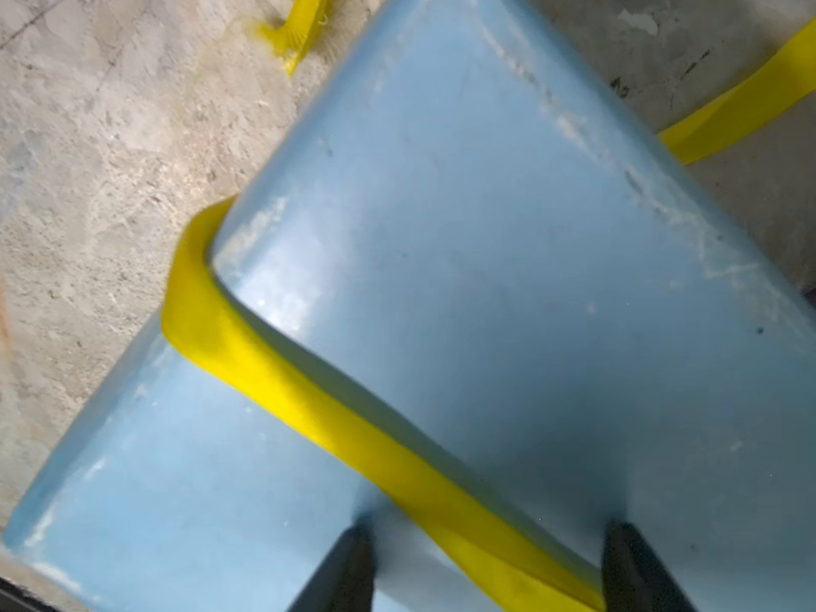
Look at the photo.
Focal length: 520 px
Operator: How far left or right should I steer the arm to line up with the light blue box located at column 523, row 281 (centimeters)? Number only. Positive means right.
Robot: +0.7
Operator: If the end effector travels 2 centimeters straight along where it's pointed, does it stop short of the light blue box located at column 523, row 281?
Robot: no
